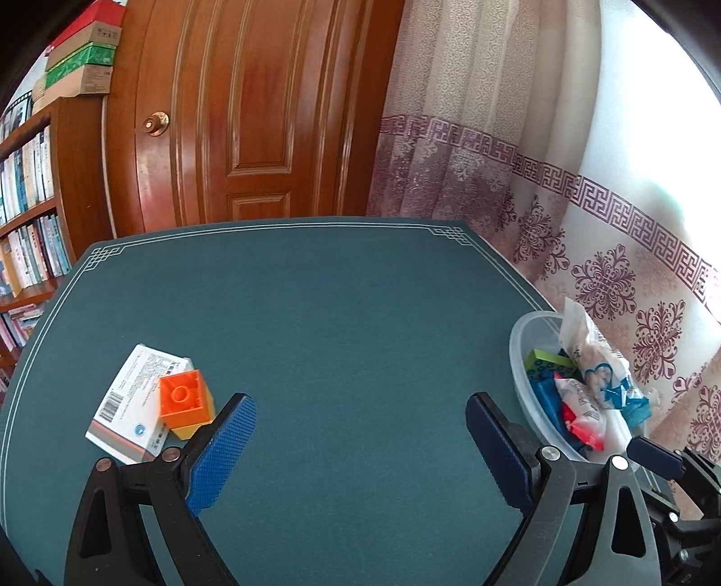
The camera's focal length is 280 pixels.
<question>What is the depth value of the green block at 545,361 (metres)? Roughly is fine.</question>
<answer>0.23 metres</answer>
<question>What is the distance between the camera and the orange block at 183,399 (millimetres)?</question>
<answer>150 millimetres</answer>
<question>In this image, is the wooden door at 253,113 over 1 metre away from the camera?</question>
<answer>no</answer>
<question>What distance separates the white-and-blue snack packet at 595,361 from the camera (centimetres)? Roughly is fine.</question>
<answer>18 centimetres</answer>
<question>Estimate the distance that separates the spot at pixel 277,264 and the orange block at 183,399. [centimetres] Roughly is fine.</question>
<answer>23 centimetres</answer>
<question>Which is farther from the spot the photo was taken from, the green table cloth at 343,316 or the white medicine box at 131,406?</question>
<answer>the green table cloth</answer>
